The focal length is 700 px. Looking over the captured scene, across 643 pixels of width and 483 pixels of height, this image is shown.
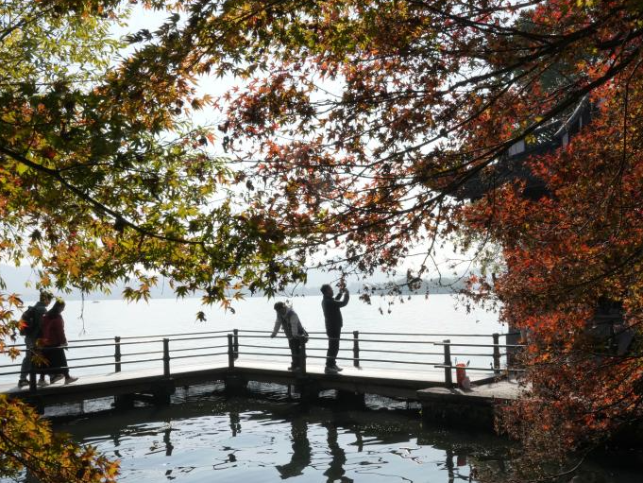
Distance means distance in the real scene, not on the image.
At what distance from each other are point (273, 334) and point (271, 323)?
59.1 m

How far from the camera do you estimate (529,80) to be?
6978 millimetres

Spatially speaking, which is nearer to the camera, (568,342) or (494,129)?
(494,129)

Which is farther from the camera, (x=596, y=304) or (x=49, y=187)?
(x=596, y=304)

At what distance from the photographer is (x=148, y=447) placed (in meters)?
14.8

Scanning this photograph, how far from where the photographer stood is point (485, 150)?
6302 mm

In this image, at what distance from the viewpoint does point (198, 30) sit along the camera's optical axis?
5.51m

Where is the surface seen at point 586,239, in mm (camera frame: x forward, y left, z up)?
(7313, -2811, 20)

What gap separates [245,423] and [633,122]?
1220cm

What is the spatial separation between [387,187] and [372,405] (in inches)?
524

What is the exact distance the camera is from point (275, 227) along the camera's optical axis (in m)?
5.60

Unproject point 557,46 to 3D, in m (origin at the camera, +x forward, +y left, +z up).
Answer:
(5.39, -1.85, 1.53)

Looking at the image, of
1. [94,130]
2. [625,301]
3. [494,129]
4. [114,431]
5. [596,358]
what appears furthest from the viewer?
[114,431]

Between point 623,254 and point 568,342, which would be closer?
point 623,254

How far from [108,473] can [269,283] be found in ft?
6.64

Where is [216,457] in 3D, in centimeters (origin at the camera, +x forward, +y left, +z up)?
(1374, 202, -418)

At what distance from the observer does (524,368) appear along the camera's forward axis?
12.4 meters

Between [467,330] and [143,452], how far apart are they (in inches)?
2027

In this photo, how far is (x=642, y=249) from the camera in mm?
5998

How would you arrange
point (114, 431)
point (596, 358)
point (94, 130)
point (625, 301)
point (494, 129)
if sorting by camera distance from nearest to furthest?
point (94, 130) < point (494, 129) < point (625, 301) < point (596, 358) < point (114, 431)

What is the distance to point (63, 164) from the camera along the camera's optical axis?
6.02 meters

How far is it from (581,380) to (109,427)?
1208cm

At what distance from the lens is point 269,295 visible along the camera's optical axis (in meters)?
5.32
